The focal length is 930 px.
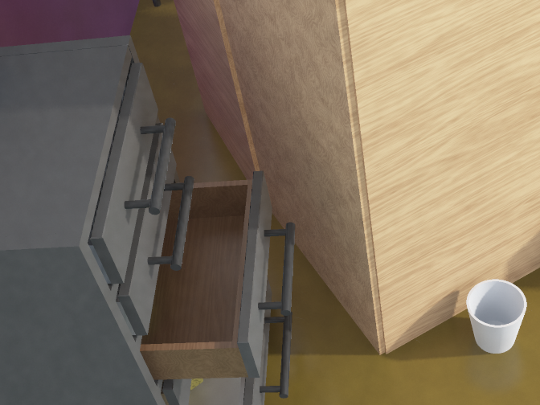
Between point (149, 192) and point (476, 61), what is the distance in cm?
35.8

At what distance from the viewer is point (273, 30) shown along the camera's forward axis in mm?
975

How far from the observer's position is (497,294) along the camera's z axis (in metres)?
1.172

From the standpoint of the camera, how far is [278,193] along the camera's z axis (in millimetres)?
1295

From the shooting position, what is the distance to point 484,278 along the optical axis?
3.935 feet

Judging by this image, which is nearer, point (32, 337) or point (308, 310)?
point (32, 337)

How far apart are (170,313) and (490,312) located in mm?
421

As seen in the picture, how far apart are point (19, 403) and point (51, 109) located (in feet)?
1.085

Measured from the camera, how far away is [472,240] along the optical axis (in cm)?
112.7

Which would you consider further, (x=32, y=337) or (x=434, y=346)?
(x=434, y=346)

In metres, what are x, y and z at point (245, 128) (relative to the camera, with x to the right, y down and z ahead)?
(-0.034, -0.101, 1.272)

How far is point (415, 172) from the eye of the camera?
0.985 metres

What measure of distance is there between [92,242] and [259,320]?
9.72 inches

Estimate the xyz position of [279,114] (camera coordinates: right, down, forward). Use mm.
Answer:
(11, -105, 1105)

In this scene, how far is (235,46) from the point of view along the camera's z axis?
3.749 feet

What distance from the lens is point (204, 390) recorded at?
3.889 feet

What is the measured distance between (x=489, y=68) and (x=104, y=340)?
468 mm

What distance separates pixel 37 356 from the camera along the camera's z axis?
3.055ft

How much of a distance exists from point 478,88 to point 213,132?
65.6cm

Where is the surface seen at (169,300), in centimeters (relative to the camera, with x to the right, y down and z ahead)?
(-11.6, 11.3, 106.6)
